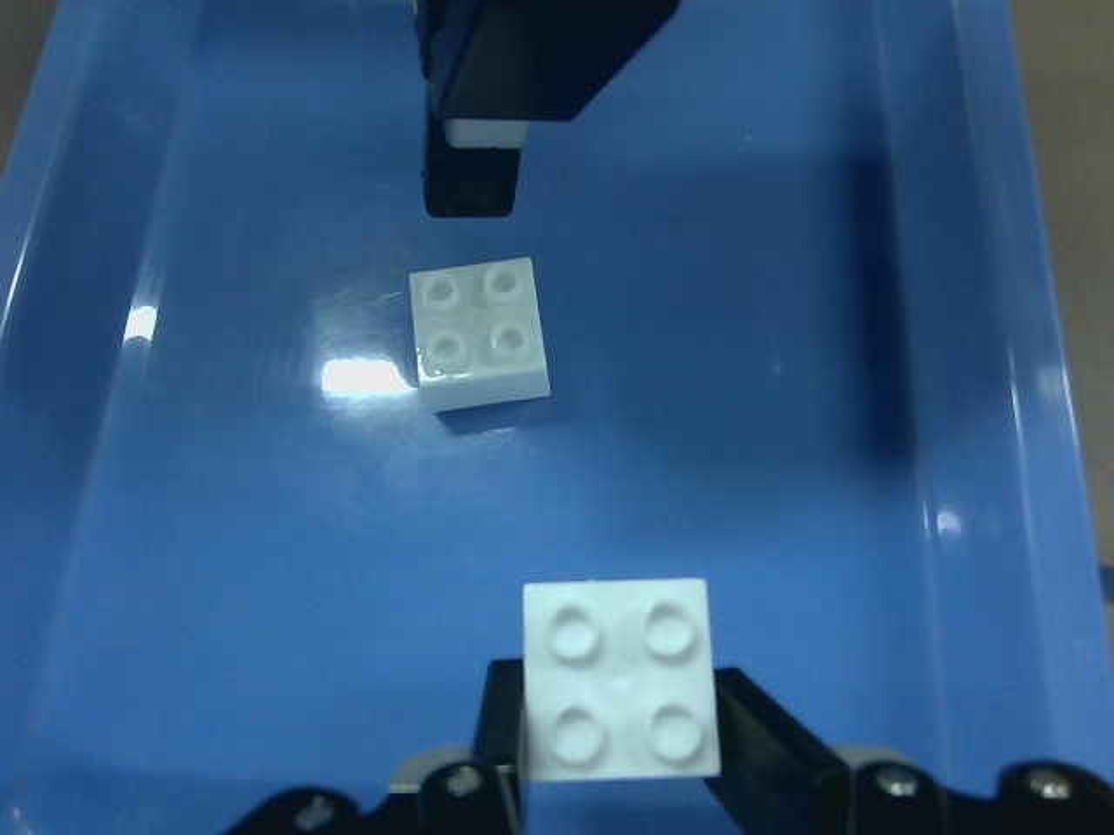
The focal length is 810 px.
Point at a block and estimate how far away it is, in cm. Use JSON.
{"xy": [617, 656], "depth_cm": 13.6}
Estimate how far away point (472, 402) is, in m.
0.209
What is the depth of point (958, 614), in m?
0.185
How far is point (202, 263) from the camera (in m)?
0.232
